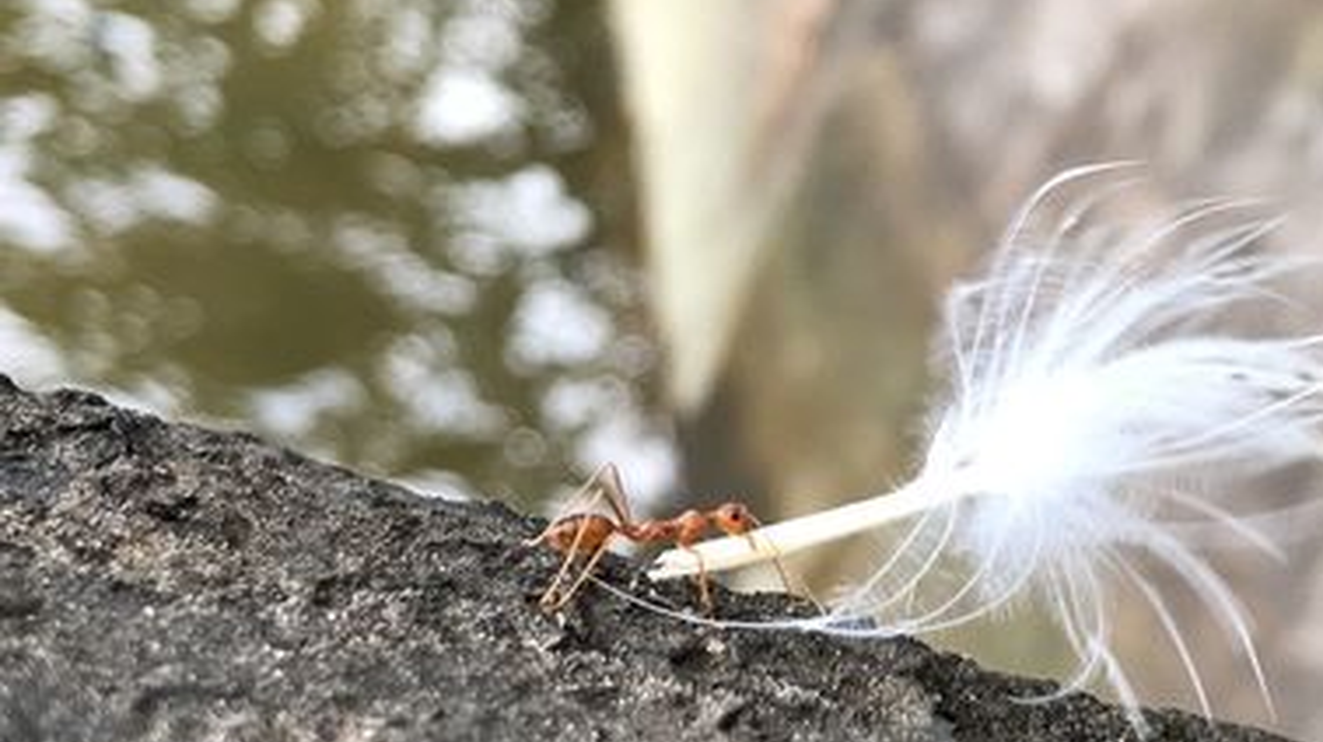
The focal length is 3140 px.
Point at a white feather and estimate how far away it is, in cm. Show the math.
Location: (1086, 439)
Endpoints: (806, 628), (1296, 264)
Size in pixels = sqrt((1296 - 806)**2 + (628 - 264)**2) = 610 px
Actual size ~ 2.4 cm
Distance from the camera = focal length * actual size / size in pixels = 3140 * 2.4 / 610 = 12.4 cm
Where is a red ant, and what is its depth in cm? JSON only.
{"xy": [631, 530], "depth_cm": 12.2}
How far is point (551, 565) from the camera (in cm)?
11.2
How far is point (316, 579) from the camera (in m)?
0.110
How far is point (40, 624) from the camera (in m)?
0.106
